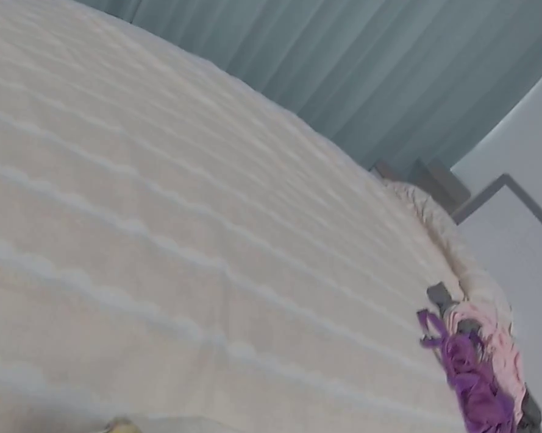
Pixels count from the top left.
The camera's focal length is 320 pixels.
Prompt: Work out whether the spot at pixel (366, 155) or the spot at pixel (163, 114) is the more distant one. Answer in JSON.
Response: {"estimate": "spot at pixel (366, 155)"}

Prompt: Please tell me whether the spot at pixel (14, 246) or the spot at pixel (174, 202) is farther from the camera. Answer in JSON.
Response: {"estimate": "spot at pixel (174, 202)"}

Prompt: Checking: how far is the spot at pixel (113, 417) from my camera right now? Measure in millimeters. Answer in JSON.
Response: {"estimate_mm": 133}

